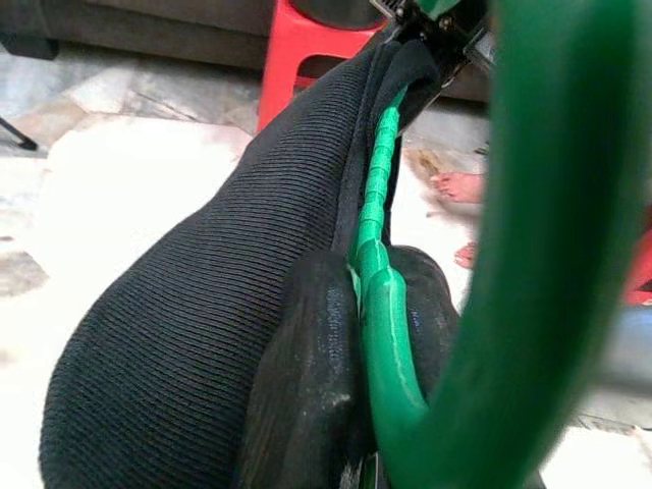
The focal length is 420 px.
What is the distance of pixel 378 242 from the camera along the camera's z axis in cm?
8.5

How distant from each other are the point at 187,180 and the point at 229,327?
0.964 m

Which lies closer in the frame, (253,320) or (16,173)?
(253,320)

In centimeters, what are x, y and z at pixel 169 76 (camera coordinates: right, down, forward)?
(-45.2, -47.3, 115.8)

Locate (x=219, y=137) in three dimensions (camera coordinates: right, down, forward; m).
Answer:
(-0.290, -0.283, 1.090)

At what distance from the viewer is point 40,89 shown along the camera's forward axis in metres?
1.035

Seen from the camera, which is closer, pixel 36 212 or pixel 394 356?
pixel 394 356

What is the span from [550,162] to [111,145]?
3.628 feet

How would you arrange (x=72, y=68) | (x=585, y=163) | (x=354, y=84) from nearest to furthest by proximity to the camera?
(x=585, y=163) < (x=354, y=84) < (x=72, y=68)

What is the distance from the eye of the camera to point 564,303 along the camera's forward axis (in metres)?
0.050

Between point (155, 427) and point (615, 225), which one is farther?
point (155, 427)

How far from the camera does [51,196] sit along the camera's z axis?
0.878 metres

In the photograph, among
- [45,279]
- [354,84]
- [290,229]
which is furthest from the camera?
[45,279]

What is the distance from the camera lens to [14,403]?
66.4cm

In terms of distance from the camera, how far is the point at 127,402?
0.082m

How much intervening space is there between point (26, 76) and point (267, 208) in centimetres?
128.1

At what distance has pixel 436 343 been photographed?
6.0cm

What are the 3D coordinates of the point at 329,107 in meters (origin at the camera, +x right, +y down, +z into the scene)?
(0.000, -0.044, 0.131)

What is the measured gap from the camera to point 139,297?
3.84 inches

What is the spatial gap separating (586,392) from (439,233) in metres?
1.061

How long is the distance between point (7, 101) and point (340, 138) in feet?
3.994

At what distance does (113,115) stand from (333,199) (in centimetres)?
112.0

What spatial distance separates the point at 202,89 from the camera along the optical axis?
1169 mm
